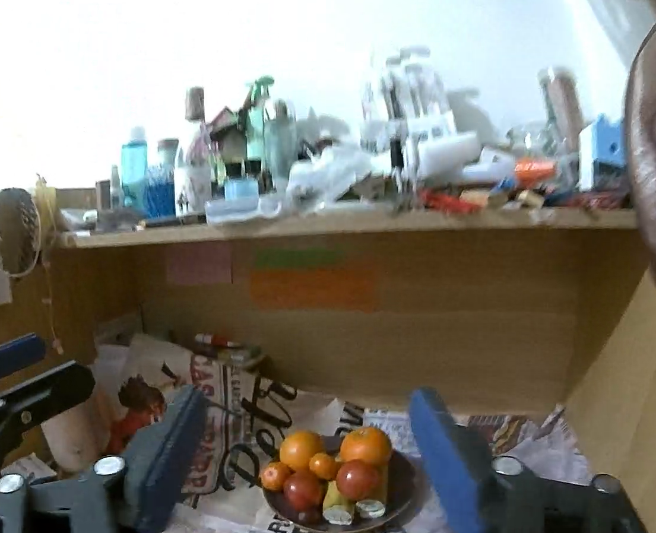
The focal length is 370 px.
How far does pixel (474, 387) sit from pixel (501, 76)?
a. 1606mm b. 1068mm c. 710mm d. 473mm
Answer: d
In this picture, how far from the camera is pixel (501, 76)?
a. 451mm b. 991mm
Answer: a
Give the depth of pixel (261, 503) relative to the camera.
a. 381mm b. 60mm c. 111mm d. 205mm
Answer: a
How far back from the lens is pixel (502, 449)?
a. 472mm b. 2203mm c. 4760mm d. 1019mm
Answer: a
Say how much deeper pixel (474, 387) sits than pixel (297, 532).
a. 178mm b. 81mm c. 120mm
Answer: a
